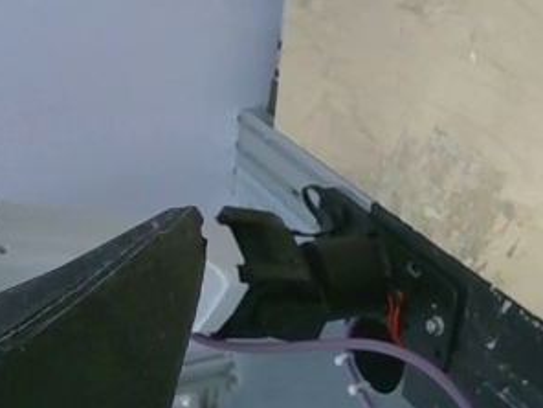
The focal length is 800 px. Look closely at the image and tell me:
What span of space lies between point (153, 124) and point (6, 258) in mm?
391

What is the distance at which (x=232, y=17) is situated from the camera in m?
0.816

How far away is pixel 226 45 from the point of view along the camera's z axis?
0.826 meters

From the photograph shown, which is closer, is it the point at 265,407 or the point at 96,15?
the point at 96,15

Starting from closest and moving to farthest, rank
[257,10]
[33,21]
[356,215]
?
[356,215], [33,21], [257,10]

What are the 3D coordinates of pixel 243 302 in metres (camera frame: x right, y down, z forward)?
(-0.016, 0.063, 0.546)

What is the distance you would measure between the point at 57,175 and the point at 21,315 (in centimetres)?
73.3

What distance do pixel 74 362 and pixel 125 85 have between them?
0.719 meters

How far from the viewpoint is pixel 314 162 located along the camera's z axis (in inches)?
28.97

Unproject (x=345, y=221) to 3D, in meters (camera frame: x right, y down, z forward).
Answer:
(0.064, 0.014, 0.671)

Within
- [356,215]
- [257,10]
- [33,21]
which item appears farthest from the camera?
[257,10]

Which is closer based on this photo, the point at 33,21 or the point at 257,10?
the point at 33,21

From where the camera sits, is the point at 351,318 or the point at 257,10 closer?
the point at 351,318

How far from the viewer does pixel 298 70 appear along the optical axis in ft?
2.462

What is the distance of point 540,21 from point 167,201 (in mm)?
502

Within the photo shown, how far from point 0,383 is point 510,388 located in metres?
0.472

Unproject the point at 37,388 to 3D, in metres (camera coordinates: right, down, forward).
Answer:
(-0.025, 0.020, 0.096)

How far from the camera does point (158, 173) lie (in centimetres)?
85.4

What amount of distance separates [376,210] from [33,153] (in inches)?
13.42

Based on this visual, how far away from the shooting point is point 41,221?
0.482m

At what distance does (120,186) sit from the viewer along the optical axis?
842mm

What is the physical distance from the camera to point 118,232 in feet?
1.674

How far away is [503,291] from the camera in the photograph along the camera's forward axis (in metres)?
0.516
